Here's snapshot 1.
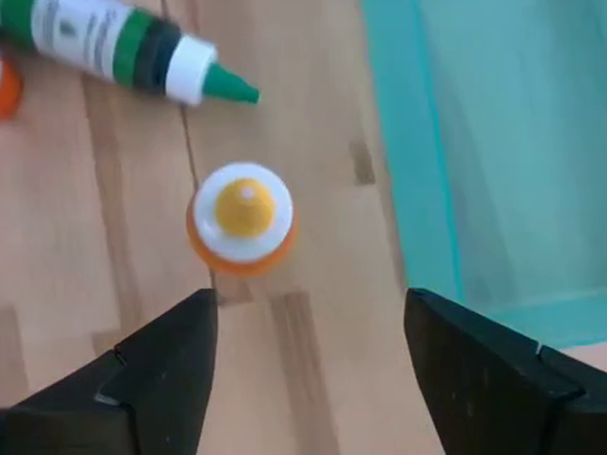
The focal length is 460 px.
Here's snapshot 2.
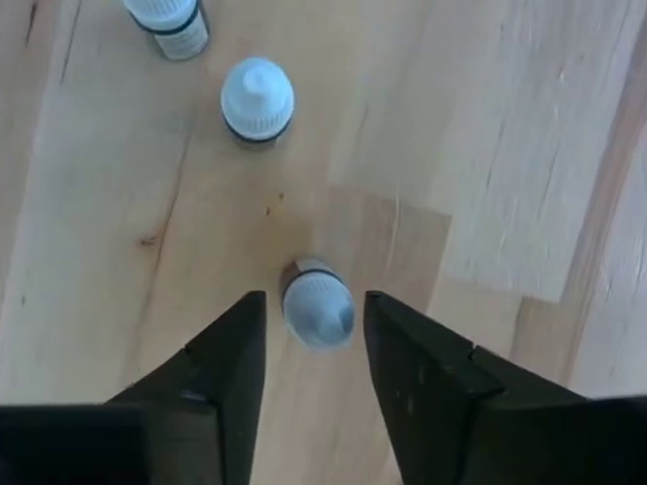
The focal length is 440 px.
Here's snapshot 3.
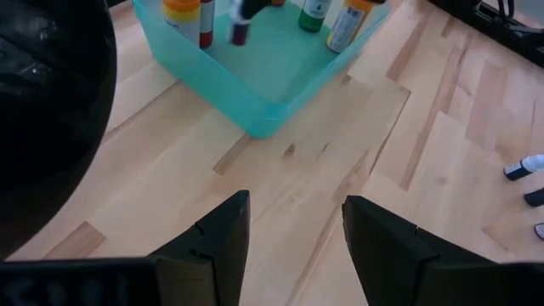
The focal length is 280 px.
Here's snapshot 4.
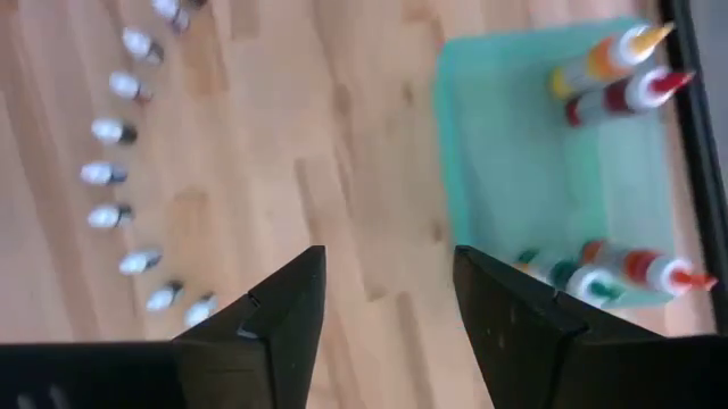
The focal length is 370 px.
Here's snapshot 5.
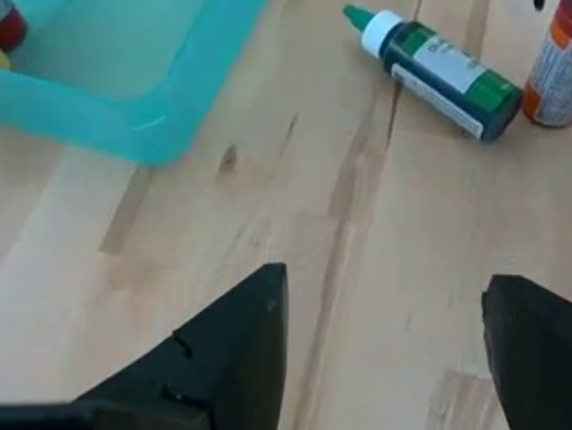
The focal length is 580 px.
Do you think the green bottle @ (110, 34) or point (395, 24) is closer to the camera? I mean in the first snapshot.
the green bottle @ (110, 34)
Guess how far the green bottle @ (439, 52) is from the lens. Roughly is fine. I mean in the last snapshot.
about 30 centimetres
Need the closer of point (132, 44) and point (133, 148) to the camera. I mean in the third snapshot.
point (133, 148)
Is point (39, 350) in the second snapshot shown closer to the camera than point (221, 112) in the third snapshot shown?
yep
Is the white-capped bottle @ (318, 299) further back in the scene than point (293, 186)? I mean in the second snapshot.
nope
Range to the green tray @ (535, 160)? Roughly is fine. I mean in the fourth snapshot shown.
about 38 centimetres
